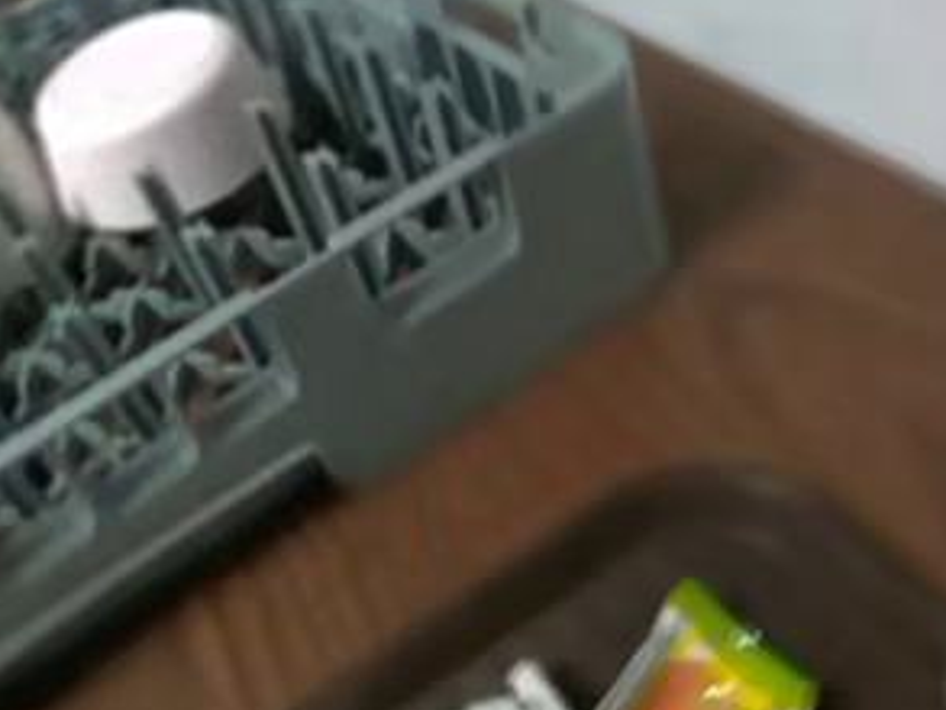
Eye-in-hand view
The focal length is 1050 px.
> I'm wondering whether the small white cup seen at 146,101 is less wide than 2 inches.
no
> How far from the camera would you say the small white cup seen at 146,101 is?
The depth is 0.445 metres.
